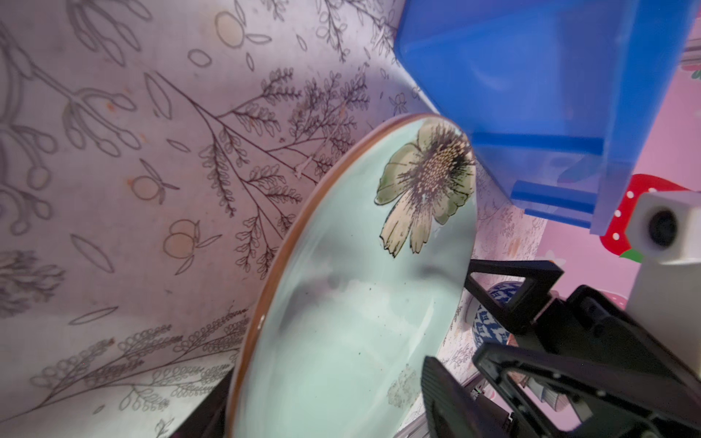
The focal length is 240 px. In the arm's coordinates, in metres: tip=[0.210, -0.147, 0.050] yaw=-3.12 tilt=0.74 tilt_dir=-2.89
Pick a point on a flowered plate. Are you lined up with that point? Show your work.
Flowered plate: at (354, 314)
Where the gripper would land if lowered vertically: (280, 316)
Gap right in the image ≈ 0.037 m
Gap up in the image ≈ -0.008 m
Image right, in the arm's axes = (cos(yaw), sin(yaw)) = (cos(-3.12), sin(-3.12)) = (-1.000, -0.022)
Image up, in the arm's axes = (-sin(yaw), cos(yaw)) = (0.022, -1.000)
Move = gap right × image right + gap up × image up = 0.037 × (-1.000, -0.022) + (-0.008) × (0.022, -1.000) = (-0.037, 0.007) m
Target = tip + move = (0.210, -0.147) + (-0.037, 0.007) = (0.173, -0.140) m
Length of the move = √((-0.037)² + 0.007²) = 0.038 m
Lined up (within 0.02 m)? 0.038 ≥ 0.02, so no
